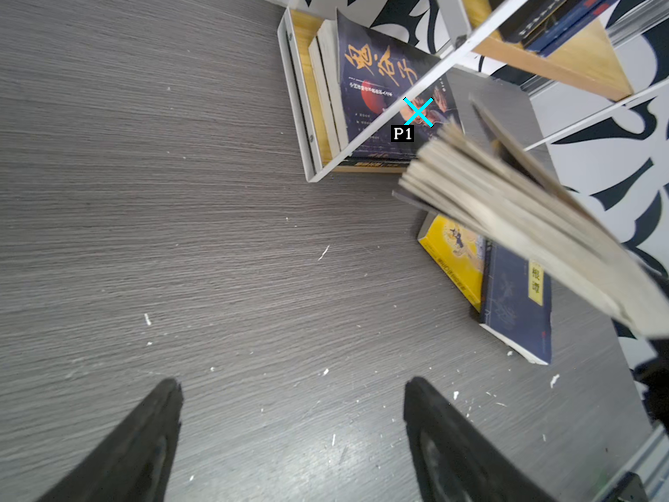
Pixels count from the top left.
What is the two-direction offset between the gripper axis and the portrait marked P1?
166 mm right, 46 mm up
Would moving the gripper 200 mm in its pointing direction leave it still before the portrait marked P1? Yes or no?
yes
